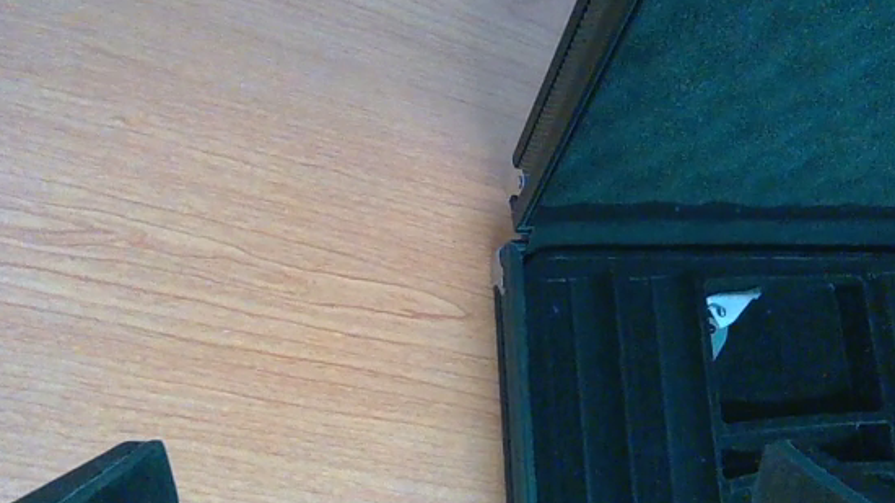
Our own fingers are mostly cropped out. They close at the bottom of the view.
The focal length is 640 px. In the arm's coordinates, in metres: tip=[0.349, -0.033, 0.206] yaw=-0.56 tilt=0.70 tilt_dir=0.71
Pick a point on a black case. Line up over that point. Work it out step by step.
Black case: pixel (760, 113)
Spot straight below the gripper: (356, 425)
Error right in the image ≈ 0.139 m
Error up in the image ≈ 0.118 m
Image right, in the arm's axes = (cos(yaw), sin(yaw)) = (cos(-0.56), sin(-0.56)) = (0.847, -0.531)
Image up, in the arm's axes = (-sin(yaw), cos(yaw)) = (0.531, 0.847)
Move = error right × image right + error up × image up = 0.139 × (0.847, -0.531) + 0.118 × (0.531, 0.847) = (0.180, 0.026) m
Target = tip + move = (0.349, -0.033) + (0.180, 0.026) = (0.529, -0.007) m
Distance to move = √(0.180² + 0.026²) = 0.182 m
Lined up before moving (within 0.02 m)? 0.182 ≥ 0.02, so no
